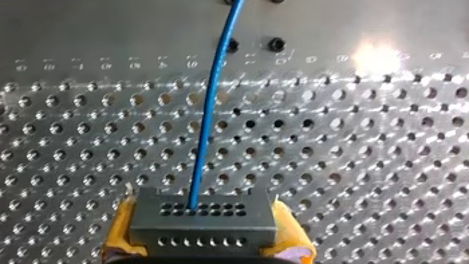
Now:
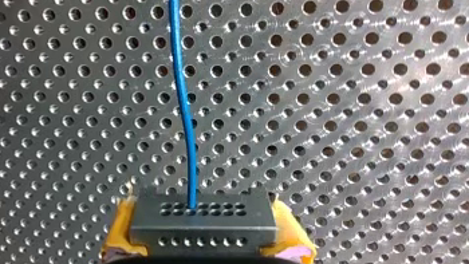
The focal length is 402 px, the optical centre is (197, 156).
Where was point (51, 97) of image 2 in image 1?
out of view
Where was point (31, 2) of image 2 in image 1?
out of view
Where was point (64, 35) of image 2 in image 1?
out of view
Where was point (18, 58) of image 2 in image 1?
out of view
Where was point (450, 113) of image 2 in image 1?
out of view
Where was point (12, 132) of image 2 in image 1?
out of view
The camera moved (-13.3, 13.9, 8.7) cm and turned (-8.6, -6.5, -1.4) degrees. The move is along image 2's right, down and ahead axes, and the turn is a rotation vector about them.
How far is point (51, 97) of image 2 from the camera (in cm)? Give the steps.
In image 1: out of view, so can't triangulate
Depth by eye ≈ 31.6 cm
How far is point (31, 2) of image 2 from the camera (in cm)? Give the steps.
In image 1: out of view, so can't triangulate
Depth by eye ≈ 29.0 cm
